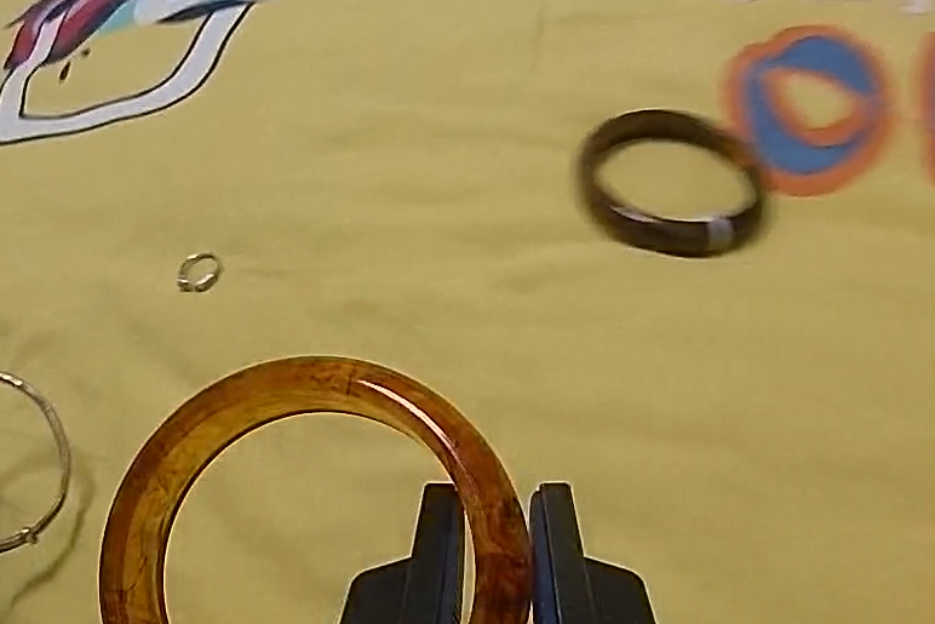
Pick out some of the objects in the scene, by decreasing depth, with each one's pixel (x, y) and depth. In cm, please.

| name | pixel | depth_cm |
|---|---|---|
| small gold ring | [199, 273] | 29.8 |
| dark brown bangle | [627, 224] | 26.2 |

